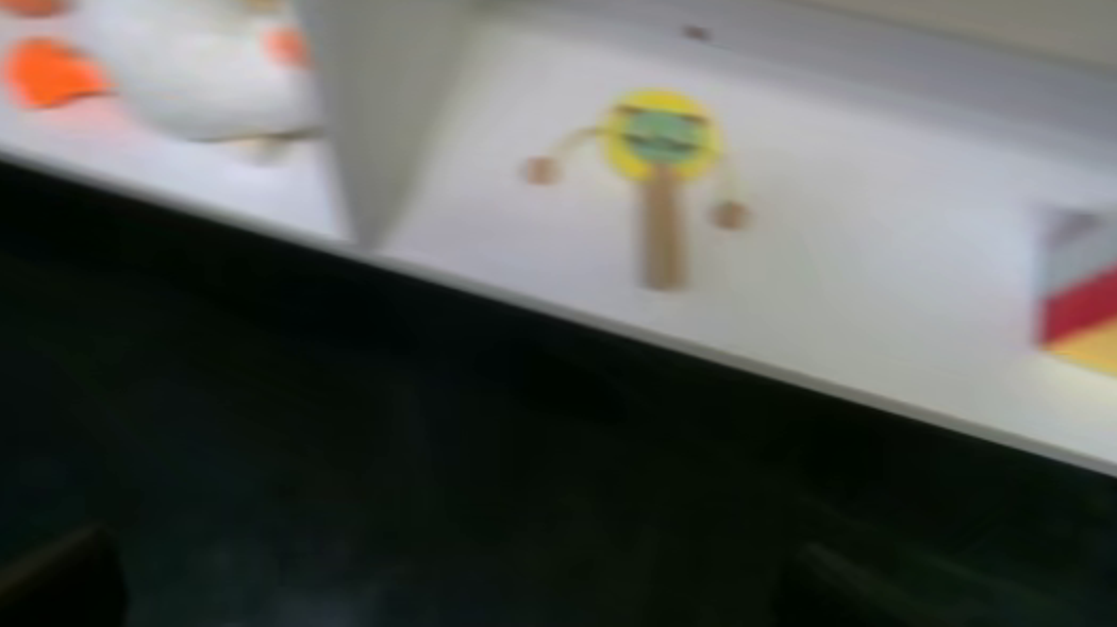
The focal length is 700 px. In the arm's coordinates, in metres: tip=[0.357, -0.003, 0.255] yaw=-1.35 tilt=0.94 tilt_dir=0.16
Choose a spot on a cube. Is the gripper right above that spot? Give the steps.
Cube: at (1088, 307)
Going straight down, the gripper lands at: (457, 564)
Offset right in the image: about 0.246 m
Offset up in the image: about 0.101 m
Image right, in the arm's axes = (cos(yaw), sin(yaw)) = (cos(-1.35), sin(-1.35)) = (0.219, -0.976)
Image up, in the arm's axes = (-sin(yaw), cos(yaw)) = (0.976, 0.219)
Move = offset right * image right + offset up * image up = 0.246 * (0.219, -0.976) + 0.101 * (0.976, 0.219) = (0.152, -0.218) m
New position = tip + move = (0.357, -0.003) + (0.152, -0.218) = (0.509, -0.221) m
Length of the move = sqrt(0.152^2 + (-0.218)^2) = 0.266 m
Lined up (within 0.02 m)? 0.266 >= 0.02, so no
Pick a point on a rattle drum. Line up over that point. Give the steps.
Rattle drum: at (660, 156)
Going straight down, the gripper lands at: (457, 564)
Offset right in the image: about 0.086 m
Offset up in the image: about 0.172 m
Image right, in the arm's axes = (cos(yaw), sin(yaw)) = (cos(-1.35), sin(-1.35)) = (0.219, -0.976)
Image up, in the arm's axes = (-sin(yaw), cos(yaw)) = (0.976, 0.219)
Move = offset right * image right + offset up * image up = 0.086 * (0.219, -0.976) + 0.172 * (0.976, 0.219) = (0.187, -0.046) m
New position = tip + move = (0.357, -0.003) + (0.187, -0.046) = (0.544, -0.049) m
Length of the move = sqrt(0.187^2 + (-0.046)^2) = 0.193 m
Lined up before the move (within 0.02 m)? 0.193 >= 0.02, so no
